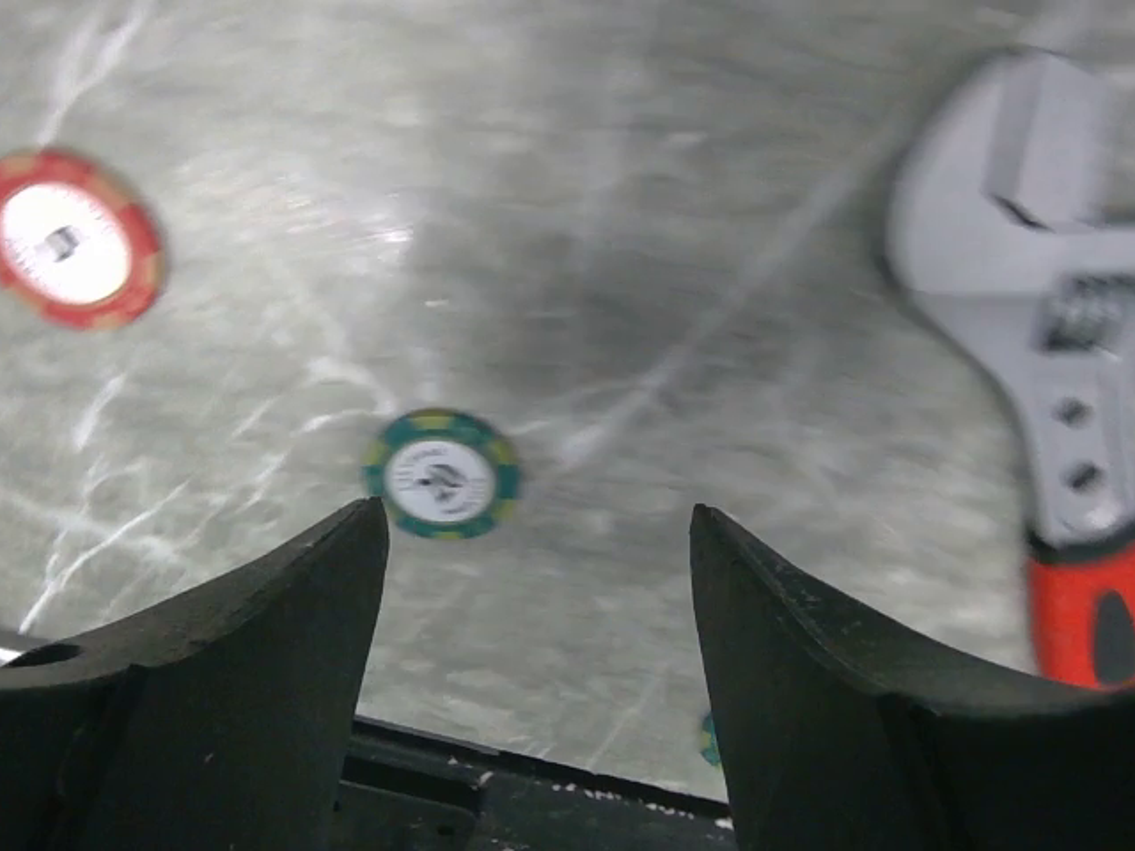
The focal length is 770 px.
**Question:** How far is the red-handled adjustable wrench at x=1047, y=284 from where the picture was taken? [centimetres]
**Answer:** ~15.6 cm

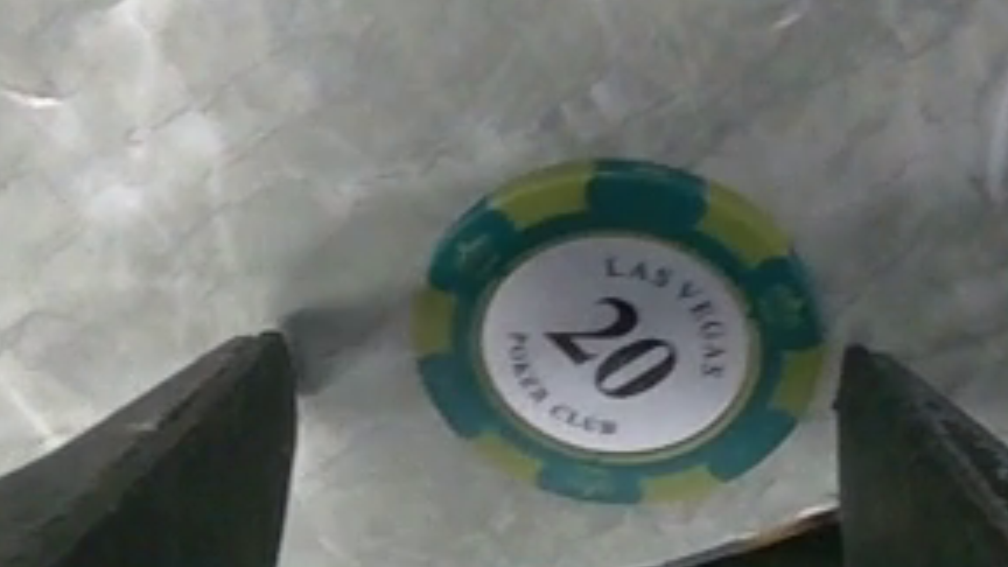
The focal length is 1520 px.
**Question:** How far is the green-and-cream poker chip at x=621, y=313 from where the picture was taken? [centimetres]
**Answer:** ~14.8 cm

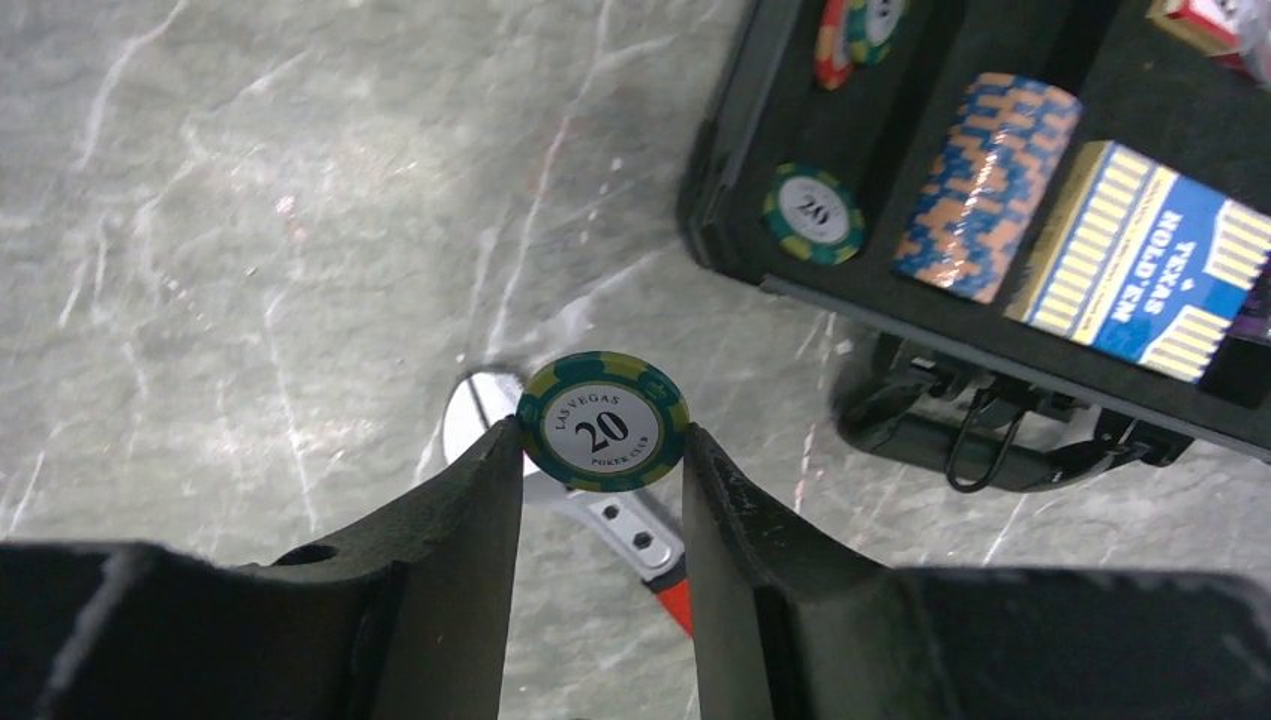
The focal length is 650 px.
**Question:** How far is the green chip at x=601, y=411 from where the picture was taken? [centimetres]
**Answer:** ~14.2 cm

